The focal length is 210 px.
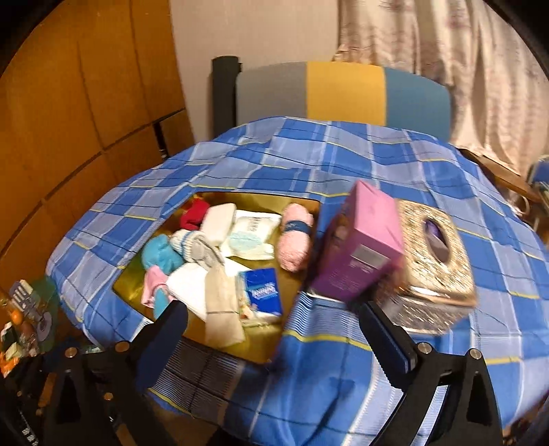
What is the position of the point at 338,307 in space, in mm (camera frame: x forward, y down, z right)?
(256, 88, 85)

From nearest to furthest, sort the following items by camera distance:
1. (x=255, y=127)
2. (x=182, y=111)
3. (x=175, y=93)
(x=255, y=127) → (x=175, y=93) → (x=182, y=111)

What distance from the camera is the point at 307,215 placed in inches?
13.68

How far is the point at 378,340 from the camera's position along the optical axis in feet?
0.263

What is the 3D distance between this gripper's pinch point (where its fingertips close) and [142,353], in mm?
86

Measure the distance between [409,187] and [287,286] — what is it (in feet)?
1.480

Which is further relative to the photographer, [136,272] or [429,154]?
[429,154]

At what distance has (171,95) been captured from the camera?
1.023 meters

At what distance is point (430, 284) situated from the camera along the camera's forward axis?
6.25 inches

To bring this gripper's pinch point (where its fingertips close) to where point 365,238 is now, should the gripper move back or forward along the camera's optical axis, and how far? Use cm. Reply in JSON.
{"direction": "forward", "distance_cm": 5.1}

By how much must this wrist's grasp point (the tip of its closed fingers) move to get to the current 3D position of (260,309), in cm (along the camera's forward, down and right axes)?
(10.9, 4.6, -1.6)

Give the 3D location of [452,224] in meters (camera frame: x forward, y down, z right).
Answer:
(0.218, -0.021, 0.255)

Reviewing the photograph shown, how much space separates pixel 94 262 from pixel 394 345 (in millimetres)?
577

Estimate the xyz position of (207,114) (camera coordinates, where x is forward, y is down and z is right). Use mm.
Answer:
(1243, -882, -458)

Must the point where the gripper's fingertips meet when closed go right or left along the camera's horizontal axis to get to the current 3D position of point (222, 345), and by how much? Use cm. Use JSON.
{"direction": "left", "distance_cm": 6.1}

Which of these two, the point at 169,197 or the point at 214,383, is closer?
the point at 214,383

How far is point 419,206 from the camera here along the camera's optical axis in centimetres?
24.3

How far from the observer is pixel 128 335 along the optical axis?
246 millimetres

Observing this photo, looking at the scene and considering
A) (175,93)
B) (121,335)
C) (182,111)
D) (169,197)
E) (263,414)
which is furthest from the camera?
(182,111)

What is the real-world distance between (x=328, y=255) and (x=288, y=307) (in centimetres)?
8.9

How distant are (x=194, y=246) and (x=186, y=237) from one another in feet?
0.074

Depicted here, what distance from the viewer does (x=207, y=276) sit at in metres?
0.276

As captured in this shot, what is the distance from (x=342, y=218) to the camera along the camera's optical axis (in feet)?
0.788

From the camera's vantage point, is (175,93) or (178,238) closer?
(178,238)

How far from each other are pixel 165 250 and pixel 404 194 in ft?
1.733

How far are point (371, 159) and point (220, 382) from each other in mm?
724

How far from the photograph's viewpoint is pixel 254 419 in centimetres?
16.8
